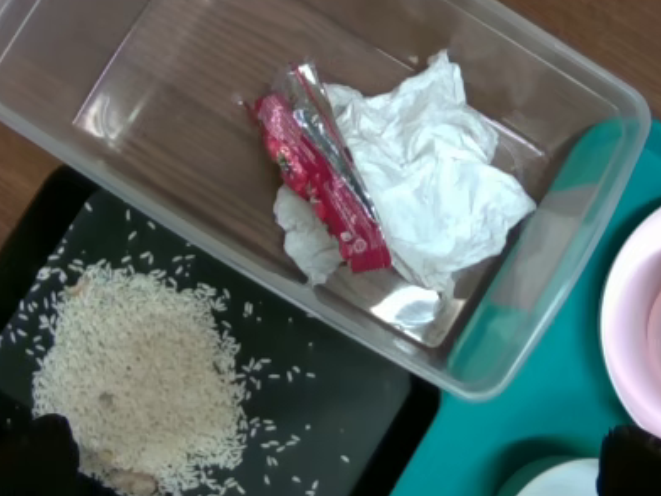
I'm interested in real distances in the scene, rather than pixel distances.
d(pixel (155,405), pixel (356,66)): 0.264 meters
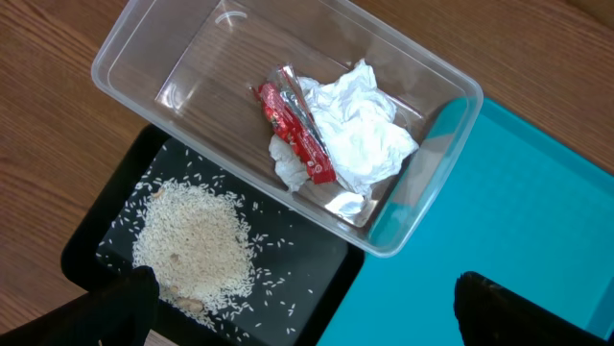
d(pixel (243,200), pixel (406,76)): 0.229 meters
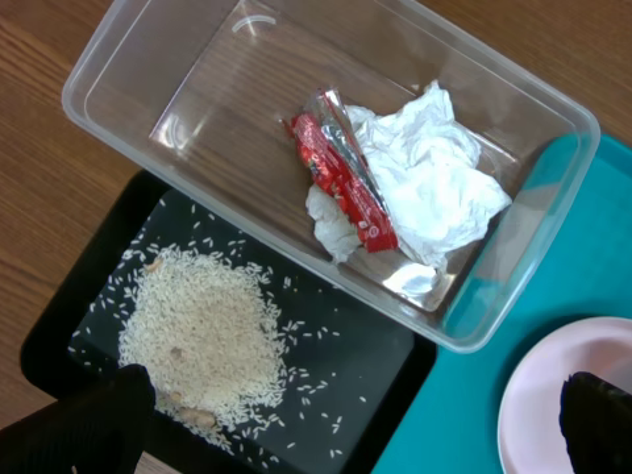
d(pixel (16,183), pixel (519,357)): 0.453 meters
